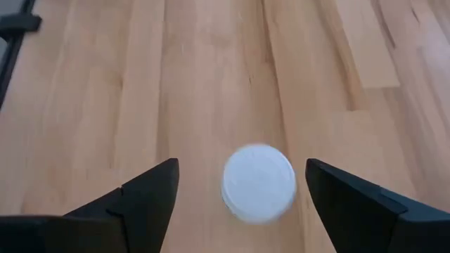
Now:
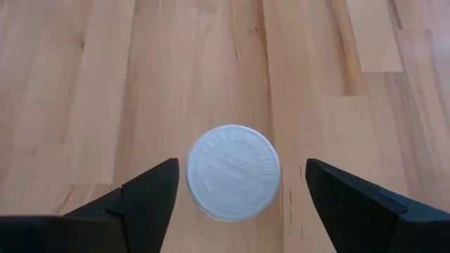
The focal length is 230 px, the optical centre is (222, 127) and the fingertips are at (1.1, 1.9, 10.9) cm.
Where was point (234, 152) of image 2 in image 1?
[257, 167]
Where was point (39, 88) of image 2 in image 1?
[88, 122]
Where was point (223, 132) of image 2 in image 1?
[245, 151]
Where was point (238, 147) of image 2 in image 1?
[258, 163]
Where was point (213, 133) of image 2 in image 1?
[238, 153]
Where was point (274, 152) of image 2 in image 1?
[288, 165]
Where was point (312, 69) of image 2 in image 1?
[318, 90]
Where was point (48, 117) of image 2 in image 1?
[97, 146]
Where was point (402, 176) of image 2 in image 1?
[408, 180]
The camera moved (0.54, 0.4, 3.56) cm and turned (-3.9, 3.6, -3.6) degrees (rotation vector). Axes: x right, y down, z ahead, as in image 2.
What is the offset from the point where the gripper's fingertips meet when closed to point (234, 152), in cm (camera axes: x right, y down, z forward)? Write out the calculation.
Match in image 1: (257, 167)
Lens distortion: small
Without the rotation = (257, 167) rotated by (3.9, -3.6, 3.6) degrees = (240, 152)
Disparity in x = 240 − 234 = 6 px, too small to triangulate
Depth ≈ 10.5 cm
Right of the camera = (x − centre x) × depth / focal length = (234 − 222) × 10.5 / 230 = 0.5 cm
Down from the camera = (y − centre y) × depth / focal length = (152 − 127) × 10.5 / 230 = 1.1 cm
From the fingertips = (right, down, depth) − fingertips = (0.5, 1.1, 10.5) − (1.1, 1.9, 10.9) = (-0.6, -0.8, -0.4) cm
If I closed now, would that point be between the fingertips? yes
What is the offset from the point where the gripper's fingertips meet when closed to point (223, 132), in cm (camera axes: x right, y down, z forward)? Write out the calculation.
Match in image 1: (245, 151)
Lens distortion: small
Without the rotation = (245, 151) rotated by (3.9, -3.6, 3.6) degrees = (229, 136)
Disparity in x = 229 − 223 = 6 px, too small to triangulate
Depth ≈ 10.8 cm
Right of the camera = (x − centre x) × depth / focal length = (223 − 222) × 10.8 / 230 = 0.0 cm
Down from the camera = (y − centre y) × depth / focal length = (132 − 127) × 10.8 / 230 = 0.2 cm
From the fingertips = (right, down, depth) − fingertips = (0.0, 0.2, 10.8) − (1.1, 1.9, 10.9) = (-1.1, -1.7, -0.1) cm
If I closed now, would that point be between the fingertips? maybe
